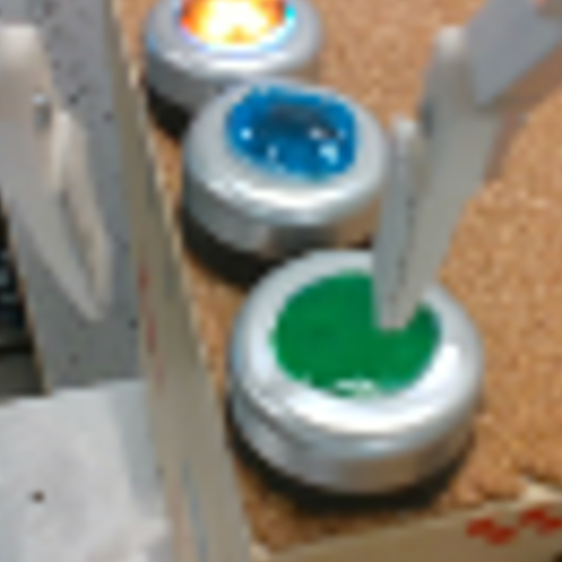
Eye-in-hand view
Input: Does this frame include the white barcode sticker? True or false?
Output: false
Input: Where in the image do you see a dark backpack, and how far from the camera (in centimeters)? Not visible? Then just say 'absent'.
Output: absent
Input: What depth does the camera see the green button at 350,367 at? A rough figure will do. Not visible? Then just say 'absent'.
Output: That's 23 cm.
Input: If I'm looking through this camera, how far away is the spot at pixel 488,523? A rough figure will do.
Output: Roughly 25 cm from the viewpoint.
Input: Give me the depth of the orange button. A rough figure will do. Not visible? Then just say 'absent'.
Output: Maybe 33 cm.
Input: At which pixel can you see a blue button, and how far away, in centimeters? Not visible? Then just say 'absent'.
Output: 281,151, 28 cm
